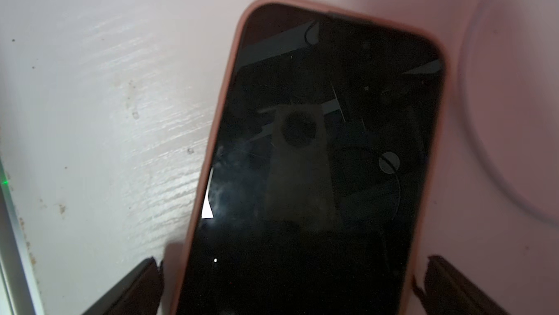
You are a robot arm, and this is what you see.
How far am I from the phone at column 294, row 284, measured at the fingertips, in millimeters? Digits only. 6
